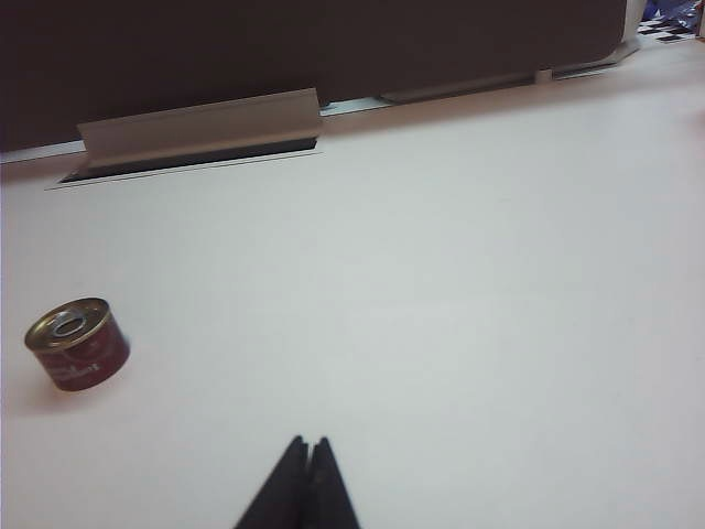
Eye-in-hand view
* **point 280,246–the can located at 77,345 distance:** 0.185 m
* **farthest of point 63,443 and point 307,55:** point 307,55
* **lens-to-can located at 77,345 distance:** 0.319 m
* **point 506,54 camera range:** 0.690 m
